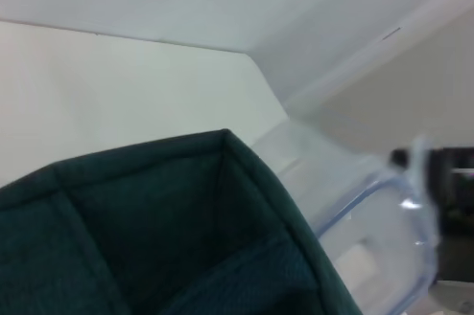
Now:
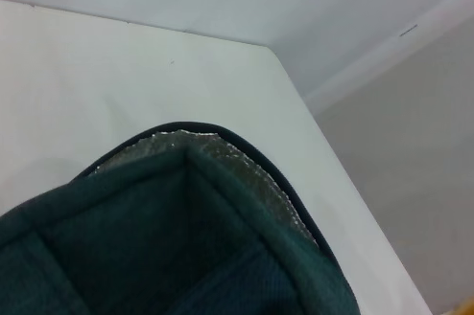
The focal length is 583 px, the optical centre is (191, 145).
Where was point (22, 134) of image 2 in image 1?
out of view
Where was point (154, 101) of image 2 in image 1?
[123, 114]
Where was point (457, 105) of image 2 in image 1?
[439, 109]
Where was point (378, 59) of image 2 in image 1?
[360, 63]
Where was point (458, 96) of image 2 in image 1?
[440, 99]
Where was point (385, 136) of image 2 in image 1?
[367, 139]
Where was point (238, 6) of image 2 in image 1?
[213, 14]
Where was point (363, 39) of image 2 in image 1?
[344, 44]
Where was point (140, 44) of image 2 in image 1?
[110, 55]
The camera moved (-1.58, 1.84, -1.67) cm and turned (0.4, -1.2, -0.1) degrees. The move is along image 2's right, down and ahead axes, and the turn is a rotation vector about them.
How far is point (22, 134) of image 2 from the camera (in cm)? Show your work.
Same point in image 1: out of view, so can't triangulate
Depth ≈ 40.2 cm
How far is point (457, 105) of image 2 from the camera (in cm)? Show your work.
Same point in image 1: (439, 109)
Lens distortion: small
With the camera's turn undone = (439, 109) rotated by (-0.4, 1.2, 0.1) degrees = (454, 113)
Shift in y = 113 − 105 = 8 px, too small to triangulate
Depth ≈ 135.4 cm
